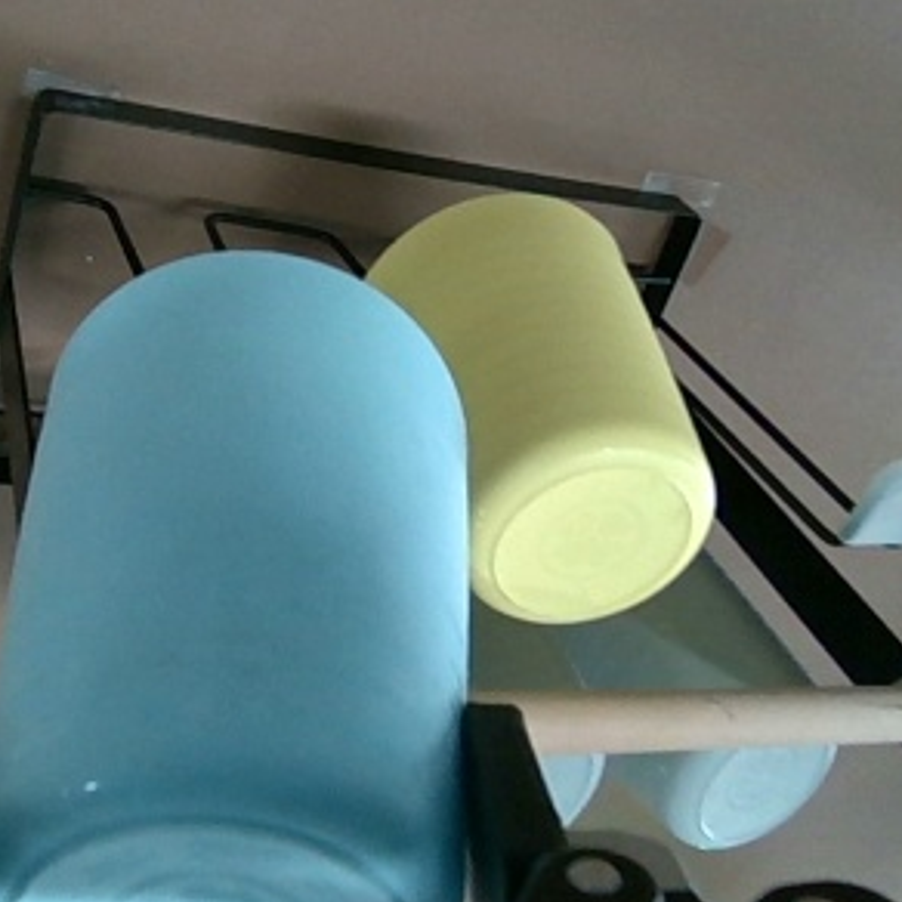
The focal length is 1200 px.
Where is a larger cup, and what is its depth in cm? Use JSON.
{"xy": [591, 480], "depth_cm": 24.0}
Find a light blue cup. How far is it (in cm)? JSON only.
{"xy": [214, 847], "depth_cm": 11.1}
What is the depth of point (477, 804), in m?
0.134
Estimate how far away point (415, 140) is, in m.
0.381
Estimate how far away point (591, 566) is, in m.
0.252
